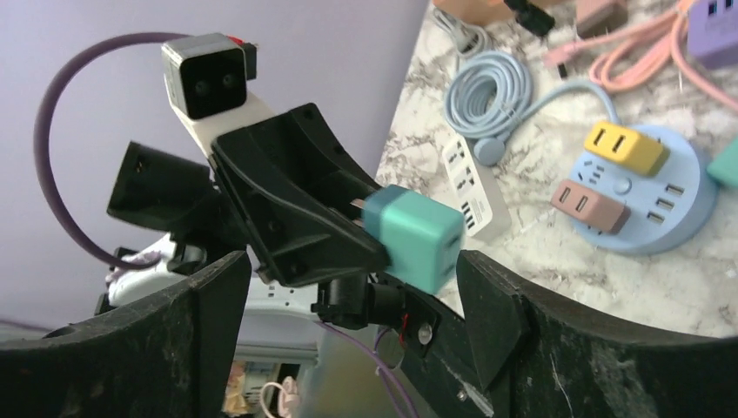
**In a copy of this image mirrored left-to-right, is the teal plug @ (411, 222) to the left or right of the yellow plug @ (616, 143)?**
right

**If the yellow plug @ (616, 143) were packed so it is in the same image column as the teal plug @ (411, 222), would that mean pushing it left?**
yes

**If someone wrongly assumed the yellow plug @ (616, 143) and the teal plug @ (411, 222) were equally far from the camera, would they overestimate or underestimate how big the yellow plug @ (616, 143) is compared with the teal plug @ (411, 222)?**
underestimate

**Looking from the bottom of the picture upward, is the yellow plug @ (616, 143) seen earlier than the teal plug @ (411, 222)?**
no

